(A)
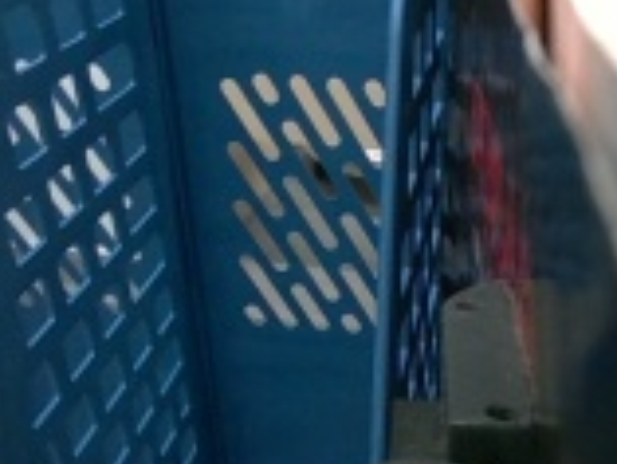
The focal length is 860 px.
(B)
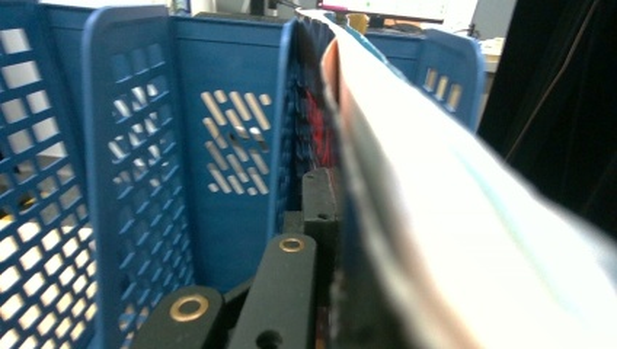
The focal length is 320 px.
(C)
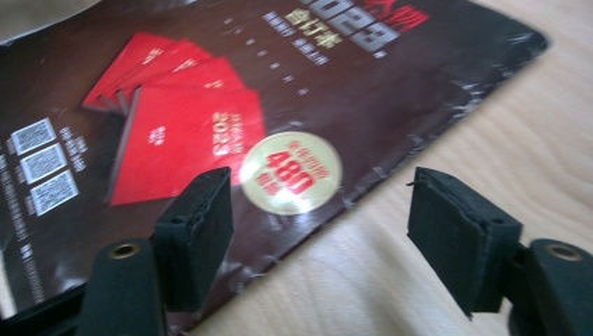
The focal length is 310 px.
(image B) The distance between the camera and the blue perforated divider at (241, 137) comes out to 24.1cm.
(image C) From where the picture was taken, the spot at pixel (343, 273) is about 11.8cm away.
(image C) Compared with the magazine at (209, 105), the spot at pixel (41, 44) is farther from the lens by 3.1cm.
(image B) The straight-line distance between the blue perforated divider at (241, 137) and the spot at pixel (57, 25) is 13.6cm.
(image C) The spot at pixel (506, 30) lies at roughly 17.6cm from the camera.
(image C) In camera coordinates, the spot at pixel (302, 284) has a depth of 11.7cm.
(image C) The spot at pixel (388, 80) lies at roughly 16.1cm from the camera.
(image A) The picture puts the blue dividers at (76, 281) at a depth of 22.4cm.
